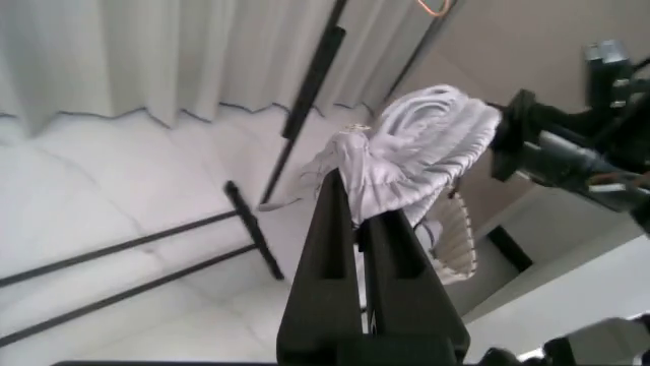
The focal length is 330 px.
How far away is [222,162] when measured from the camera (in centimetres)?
129.8

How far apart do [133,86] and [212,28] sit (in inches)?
14.21

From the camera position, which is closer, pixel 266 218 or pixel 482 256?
pixel 266 218

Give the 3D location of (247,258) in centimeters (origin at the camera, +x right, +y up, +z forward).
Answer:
(-24.8, -24.2, 107.1)

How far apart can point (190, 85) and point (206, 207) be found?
1.578 feet

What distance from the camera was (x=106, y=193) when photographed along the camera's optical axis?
1.03 m

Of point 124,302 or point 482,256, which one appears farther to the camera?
point 482,256

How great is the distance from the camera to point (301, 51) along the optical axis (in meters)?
1.40

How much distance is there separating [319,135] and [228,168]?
53.5 cm

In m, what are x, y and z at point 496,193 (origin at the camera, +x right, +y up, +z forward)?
(0.741, -0.040, 1.408)

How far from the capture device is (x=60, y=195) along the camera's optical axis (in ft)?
3.17

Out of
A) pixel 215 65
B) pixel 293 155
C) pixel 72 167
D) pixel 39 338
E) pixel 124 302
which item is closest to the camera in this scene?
pixel 39 338

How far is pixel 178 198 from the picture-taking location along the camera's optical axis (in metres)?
1.11

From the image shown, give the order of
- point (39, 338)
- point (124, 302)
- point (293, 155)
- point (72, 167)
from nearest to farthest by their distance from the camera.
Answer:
point (39, 338)
point (124, 302)
point (72, 167)
point (293, 155)

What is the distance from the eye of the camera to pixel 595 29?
1.10m

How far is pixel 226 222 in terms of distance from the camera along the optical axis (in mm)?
1127

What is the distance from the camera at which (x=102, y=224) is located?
96.0cm

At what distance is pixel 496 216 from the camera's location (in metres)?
1.43

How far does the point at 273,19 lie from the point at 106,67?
59.0 cm

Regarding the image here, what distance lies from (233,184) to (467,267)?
2.669ft

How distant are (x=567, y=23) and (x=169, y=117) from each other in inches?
58.64

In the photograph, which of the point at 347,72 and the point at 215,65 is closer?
the point at 215,65

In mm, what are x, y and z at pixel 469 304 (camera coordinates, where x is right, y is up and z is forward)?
(592, -486, 1326)
